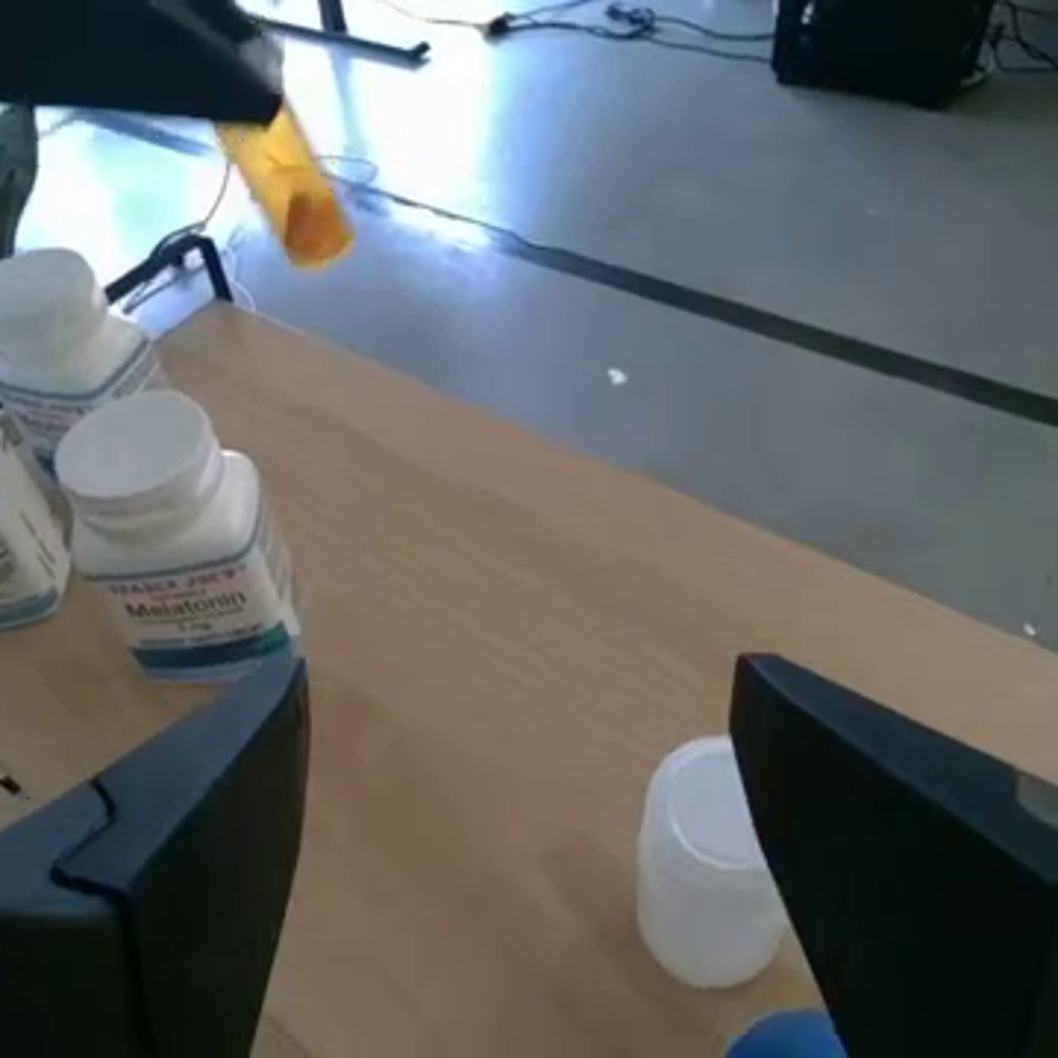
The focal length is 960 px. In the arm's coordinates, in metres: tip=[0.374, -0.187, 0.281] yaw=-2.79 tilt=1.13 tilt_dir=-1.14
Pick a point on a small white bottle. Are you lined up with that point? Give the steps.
Small white bottle: pixel (706, 865)
Where the gripper would land if lowered vertically: (595, 1051)
Gap right in the image ≈ 0.024 m
Gap up in the image ≈ 0.014 m
Image right, in the arm's axes = (cos(yaw), sin(yaw)) = (cos(-2.79), sin(-2.79)) = (-0.939, -0.344)
Image up, in the arm's axes = (-sin(yaw), cos(yaw)) = (0.344, -0.939)
Move = gap right × image right + gap up × image up = 0.024 × (-0.939, -0.344) + 0.014 × (0.344, -0.939) = (-0.018, -0.021) m
New position = tip + move = (0.374, -0.187) + (-0.018, -0.021) = (0.356, -0.208) m
Distance to move = √((-0.018)² + (-0.021)²) = 0.028 m
Lined up (within 0.02 m)? 0.028 ≥ 0.02, so no
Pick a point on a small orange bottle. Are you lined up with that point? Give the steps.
Small orange bottle: pixel (286, 177)
Where the gripper would land if lowered vertically: (595, 1051)
Gap right in the image ≈ -0.063 m
Gap up in the image ≈ 0.201 m
Image right, in the arm's axes = (cos(yaw), sin(yaw)) = (cos(-2.79), sin(-2.79)) = (-0.939, -0.344)
Image up, in the arm's axes = (-sin(yaw), cos(yaw)) = (0.344, -0.939)
Move = gap right × image right + gap up × image up = -0.063 × (-0.939, -0.344) + 0.201 × (0.344, -0.939) = (0.128, -0.167) m
New position = tip + move = (0.374, -0.187) + (0.128, -0.167) = (0.502, -0.354) m
Distance to move = √(0.128² + (-0.167)²) = 0.210 m
Lined up (within 0.02 m)? 0.210 ≥ 0.02, so no
